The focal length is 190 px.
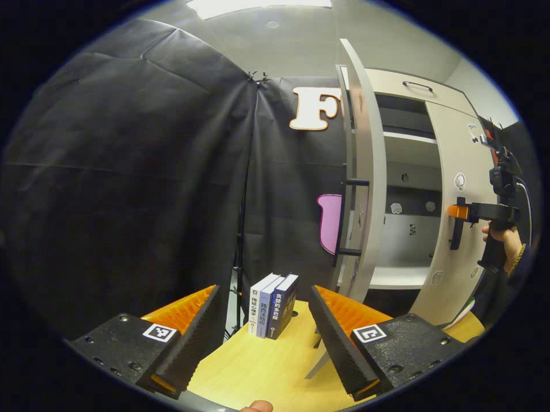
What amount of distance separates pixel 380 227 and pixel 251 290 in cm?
47.6

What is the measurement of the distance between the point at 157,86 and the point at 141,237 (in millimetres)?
434

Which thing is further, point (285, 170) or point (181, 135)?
point (285, 170)

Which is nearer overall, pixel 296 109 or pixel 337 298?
pixel 337 298

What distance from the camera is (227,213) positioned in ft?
2.218

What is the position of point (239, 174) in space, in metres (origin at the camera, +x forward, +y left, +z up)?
(0.704, 0.141, 0.143)

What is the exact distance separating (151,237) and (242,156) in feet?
1.631

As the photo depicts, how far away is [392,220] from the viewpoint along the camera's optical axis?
58.5 centimetres

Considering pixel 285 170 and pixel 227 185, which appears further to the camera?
pixel 285 170

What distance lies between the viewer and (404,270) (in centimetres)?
44.0

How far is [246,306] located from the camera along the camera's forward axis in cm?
85.7

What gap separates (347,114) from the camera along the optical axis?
0.417 meters

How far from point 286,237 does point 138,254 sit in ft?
1.911

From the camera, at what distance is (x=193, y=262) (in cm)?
54.5

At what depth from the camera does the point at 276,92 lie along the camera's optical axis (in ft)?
2.502

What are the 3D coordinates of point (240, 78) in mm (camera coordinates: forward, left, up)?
(639, 147, 669)

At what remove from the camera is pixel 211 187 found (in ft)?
1.910
